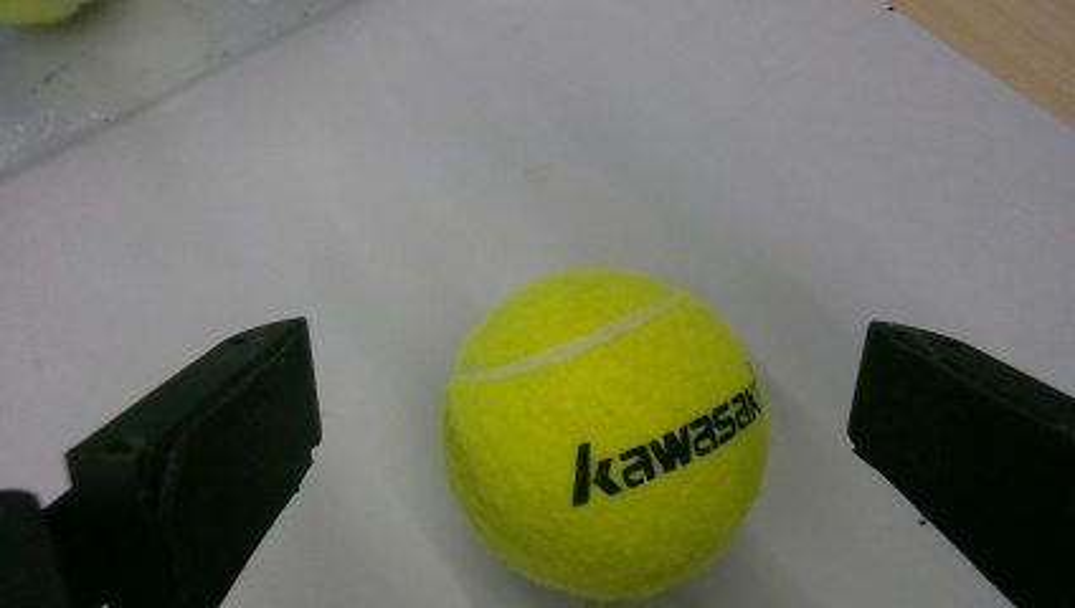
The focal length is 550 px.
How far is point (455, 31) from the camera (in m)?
0.203
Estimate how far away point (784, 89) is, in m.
0.187
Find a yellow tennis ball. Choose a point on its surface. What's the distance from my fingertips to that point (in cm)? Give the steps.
Where the fingertips would meet: at (579, 345), depth ≈ 11.2 cm
Yellow tennis ball: at (607, 429), depth ≈ 8.7 cm
Ahead = object depth - fingertip depth = 8.7 - 11.2 = -2.5 cm
Right of the fingertips ≈ 0.2 cm
Down from the fingertips ≈ 1.1 cm
Total distance = sqrt(ahead^2 + right^2 + down^2) = sqrt((-2.5)^2 + 0.2^2 + 1.1^2) = 2.7 cm
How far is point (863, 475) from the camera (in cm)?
13.9
